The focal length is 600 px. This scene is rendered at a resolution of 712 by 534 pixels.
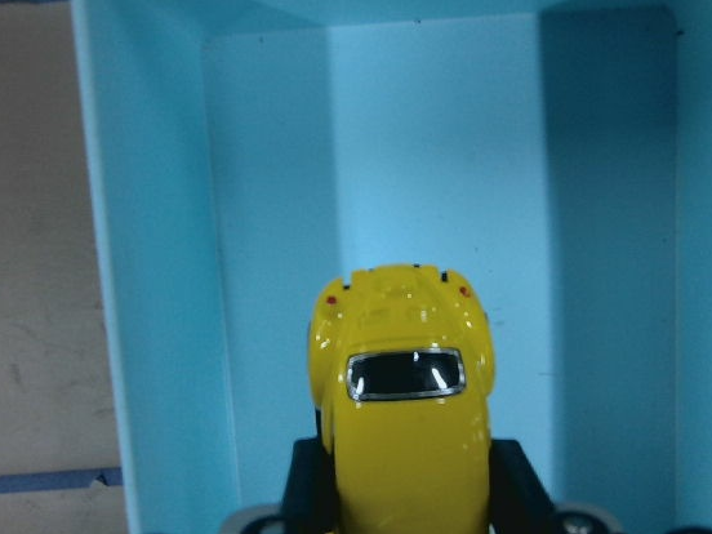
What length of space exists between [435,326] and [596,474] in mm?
210

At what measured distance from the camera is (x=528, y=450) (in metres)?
0.297

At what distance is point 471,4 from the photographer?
10.07 inches

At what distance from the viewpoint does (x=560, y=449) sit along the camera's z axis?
11.68 inches

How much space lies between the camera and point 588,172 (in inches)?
10.86

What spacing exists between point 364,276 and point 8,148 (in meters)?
0.224

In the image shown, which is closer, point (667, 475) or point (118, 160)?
point (118, 160)

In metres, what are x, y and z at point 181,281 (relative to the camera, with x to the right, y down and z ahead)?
(-0.072, 0.006, 0.246)

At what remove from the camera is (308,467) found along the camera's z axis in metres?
0.139

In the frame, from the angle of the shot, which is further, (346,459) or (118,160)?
(118,160)

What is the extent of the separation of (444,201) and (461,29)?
0.260ft

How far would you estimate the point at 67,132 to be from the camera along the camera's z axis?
285mm

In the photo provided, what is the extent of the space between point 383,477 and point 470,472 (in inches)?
0.76

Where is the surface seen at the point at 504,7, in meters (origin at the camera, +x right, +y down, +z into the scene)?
(0.066, -0.115, 0.261)

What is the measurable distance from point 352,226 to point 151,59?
11.3 cm

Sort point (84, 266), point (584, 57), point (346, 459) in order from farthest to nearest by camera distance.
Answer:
point (84, 266) → point (584, 57) → point (346, 459)

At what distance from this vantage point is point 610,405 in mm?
292

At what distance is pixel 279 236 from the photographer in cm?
28.6

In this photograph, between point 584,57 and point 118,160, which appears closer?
point 118,160

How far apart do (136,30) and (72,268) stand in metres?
0.134

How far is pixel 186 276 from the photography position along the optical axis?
251mm

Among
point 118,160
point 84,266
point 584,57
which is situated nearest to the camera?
point 118,160

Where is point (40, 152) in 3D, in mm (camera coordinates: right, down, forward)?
(-151, -55, 288)
